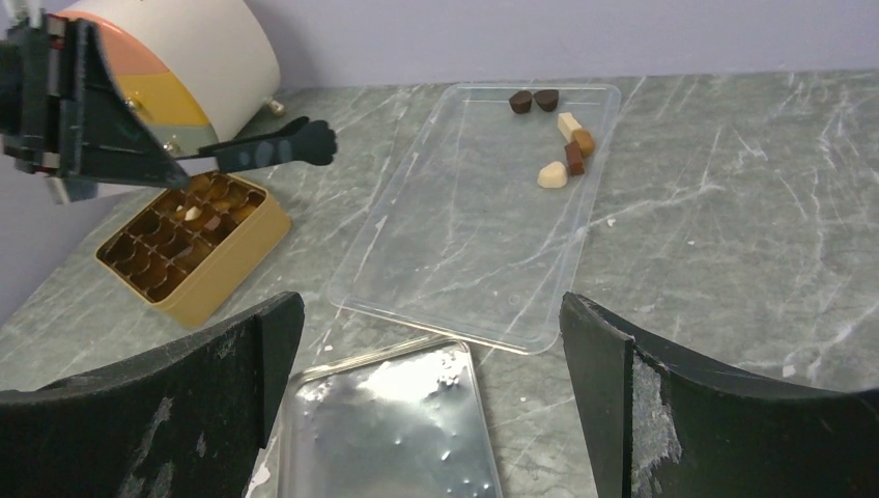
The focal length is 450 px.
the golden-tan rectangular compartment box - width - 0.181 metres
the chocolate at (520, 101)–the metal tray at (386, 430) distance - 0.434 metres
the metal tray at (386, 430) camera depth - 0.390 metres
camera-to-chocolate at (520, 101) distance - 0.594 metres
